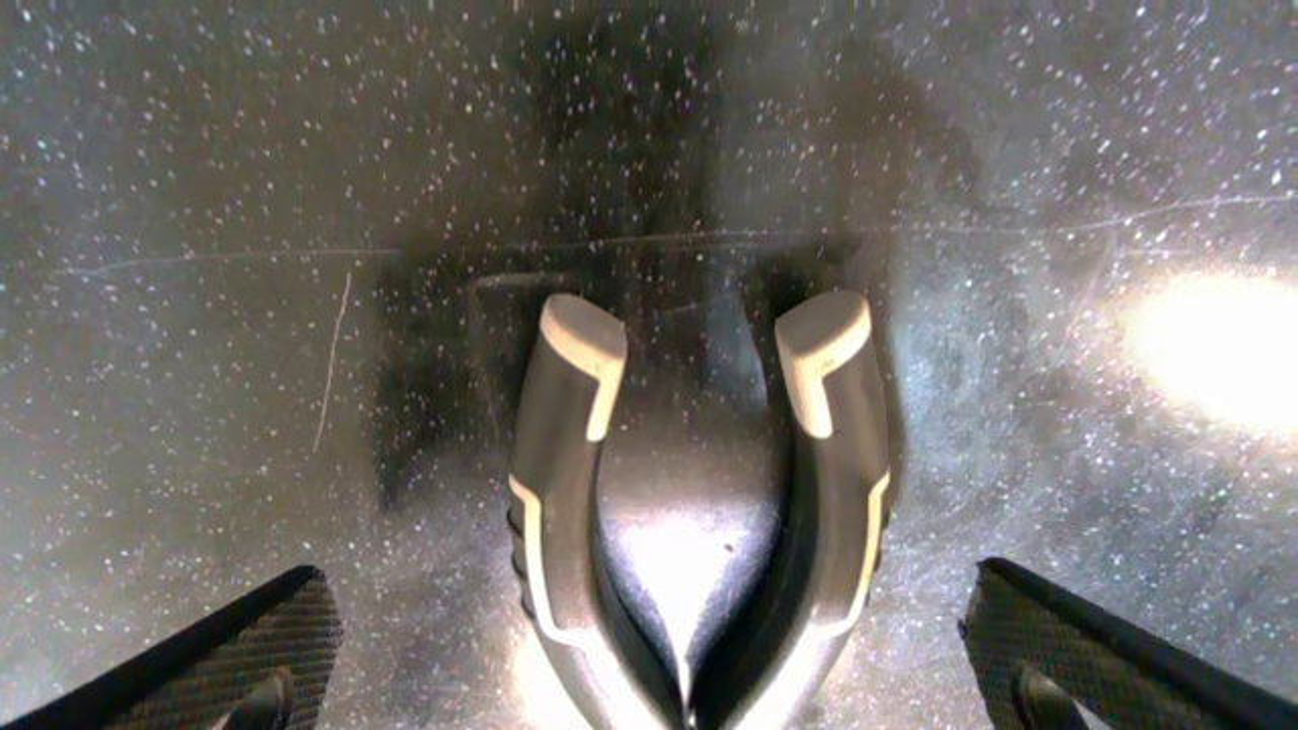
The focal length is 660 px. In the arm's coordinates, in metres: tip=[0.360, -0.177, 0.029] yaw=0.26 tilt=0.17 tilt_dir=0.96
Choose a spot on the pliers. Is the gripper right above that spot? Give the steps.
Pliers: pixel (767, 662)
Going straight down, the gripper lands at: (629, 535)
Offset right in the picture ~ 0.021 m
Offset up in the picture ~ -0.017 m
Picture right, in the arm's axes = (cos(yaw), sin(yaw)) = (cos(0.26), sin(0.26)) = (0.966, 0.257)
Picture up, in the arm's axes = (-sin(yaw), cos(yaw)) = (-0.257, 0.966)
Move = offset right * picture right + offset up * picture up = 0.021 * (0.966, 0.257) + (-0.017) * (-0.257, 0.966) = (0.025, -0.011) m
New position = tip + move = (0.360, -0.177) + (0.025, -0.011) = (0.385, -0.188) m
Length of the move = sqrt(0.025**2 + (-0.011)**2) = 0.027 m
Lined up (within 0.02 m)? 0.027 >= 0.02, so no
